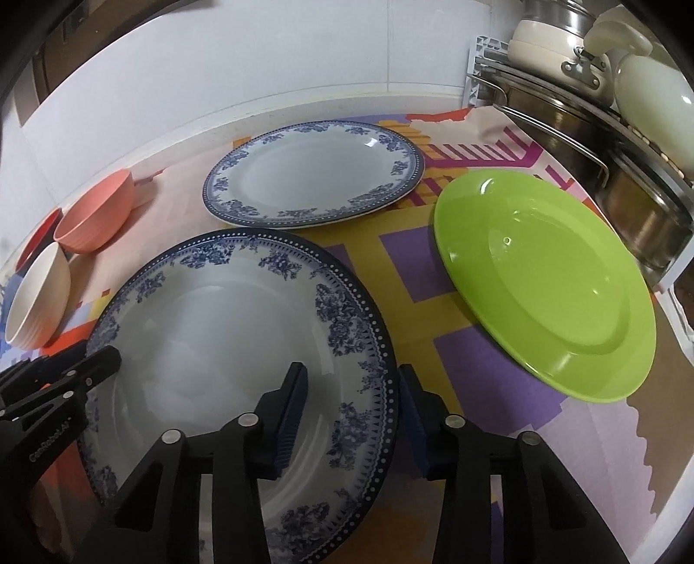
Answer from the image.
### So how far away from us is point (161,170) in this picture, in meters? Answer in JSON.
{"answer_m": 0.266}

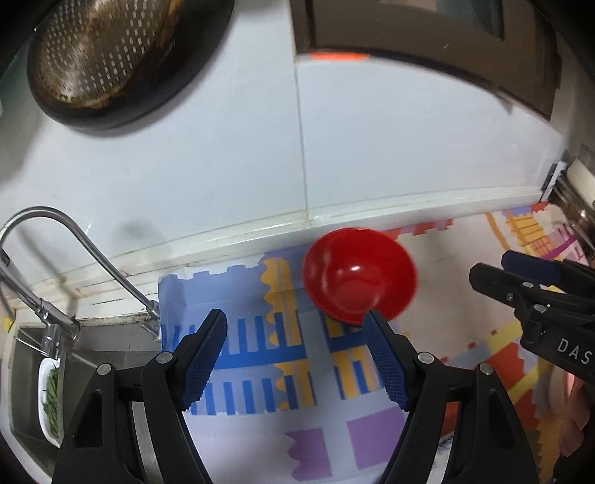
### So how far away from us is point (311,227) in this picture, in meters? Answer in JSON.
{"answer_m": 0.300}

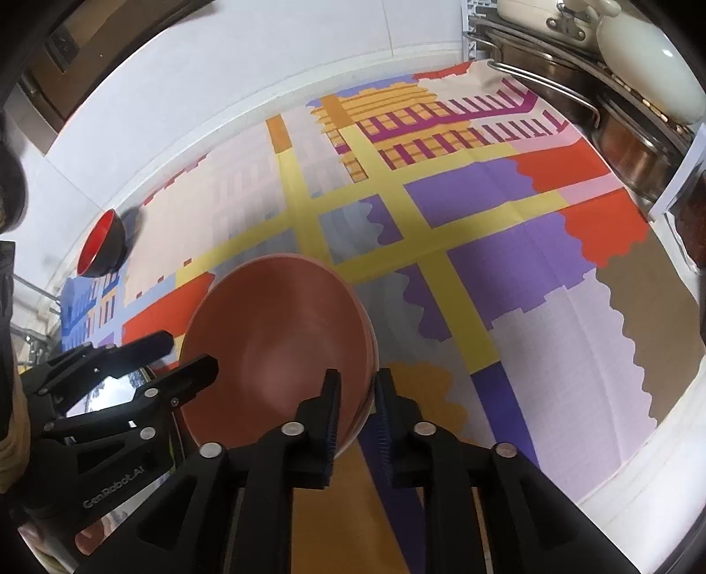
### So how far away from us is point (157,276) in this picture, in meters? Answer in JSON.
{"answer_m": 0.273}

